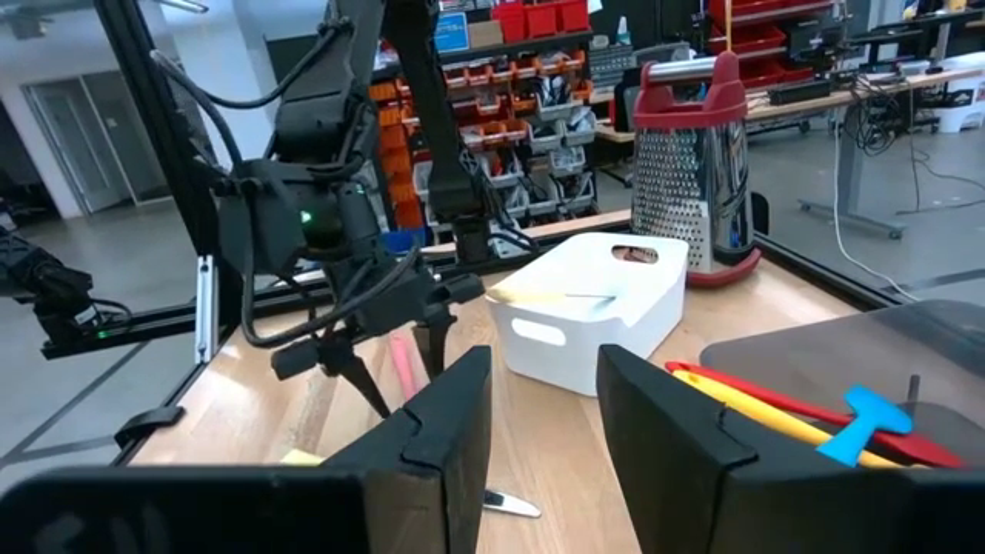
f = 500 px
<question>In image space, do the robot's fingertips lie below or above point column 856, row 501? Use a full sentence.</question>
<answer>In the 2D image, the robot's fingertips are above point column 856, row 501.</answer>
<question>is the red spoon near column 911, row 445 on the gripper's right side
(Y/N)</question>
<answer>Y</answer>
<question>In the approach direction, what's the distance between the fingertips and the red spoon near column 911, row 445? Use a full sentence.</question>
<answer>For the fingertips to be even with the red spoon near column 911, row 445, the arm must advance 16.5 centimeters.</answer>
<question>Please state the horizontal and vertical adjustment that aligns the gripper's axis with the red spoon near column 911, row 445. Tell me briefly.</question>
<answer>Go 25.8 centimeters right and 15.6 centimeters down.</answer>
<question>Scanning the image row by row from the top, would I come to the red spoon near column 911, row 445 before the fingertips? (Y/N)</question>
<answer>N.</answer>
